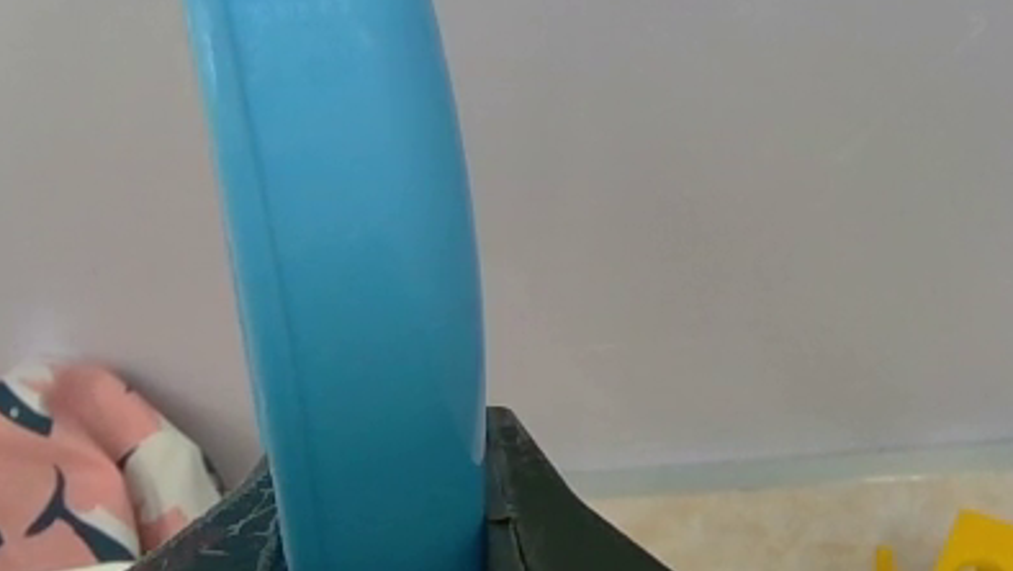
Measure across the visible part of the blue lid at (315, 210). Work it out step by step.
Real span ≈ 2.0 cm
Edge pixels: (227, 228), (464, 182)
Span in pixels = √((464 - 227)² + (228 - 182)²) = 241 px
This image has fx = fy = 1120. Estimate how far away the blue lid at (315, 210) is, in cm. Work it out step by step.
Distance = focal length × real span / span in pixels = 1120 × 2.0 / 241 = 9.3 cm
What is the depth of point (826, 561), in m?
0.608
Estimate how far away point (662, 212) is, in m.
0.571
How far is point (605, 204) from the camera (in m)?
0.570
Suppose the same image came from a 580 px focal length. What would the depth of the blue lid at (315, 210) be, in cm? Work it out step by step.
Distance = focal length × real span / span in pixels = 580 × 2.0 / 241 = 4.8 cm
